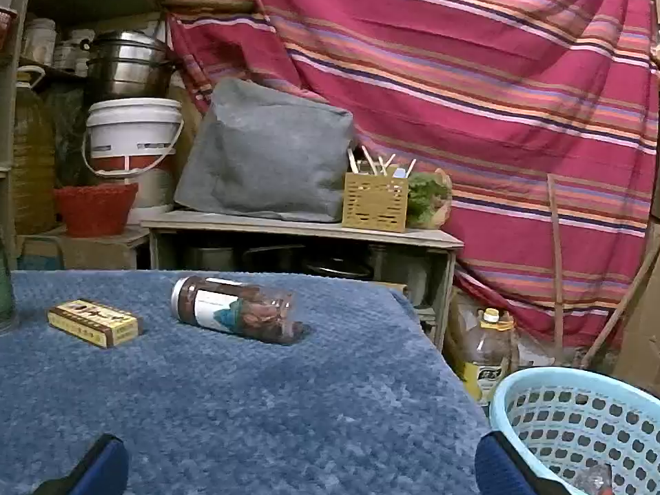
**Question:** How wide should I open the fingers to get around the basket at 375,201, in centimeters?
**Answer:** Looks like 15.1 cm.

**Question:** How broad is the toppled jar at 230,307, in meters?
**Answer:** About 0.058 m.

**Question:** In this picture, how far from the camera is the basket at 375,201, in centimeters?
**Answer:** 96.3 cm.

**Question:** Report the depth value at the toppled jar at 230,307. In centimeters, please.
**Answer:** 44.9 cm from the camera.

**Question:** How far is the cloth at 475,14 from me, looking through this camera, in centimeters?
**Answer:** It's about 103.4 cm away.

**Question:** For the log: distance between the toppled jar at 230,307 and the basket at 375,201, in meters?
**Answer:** Roughly 0.626 m.

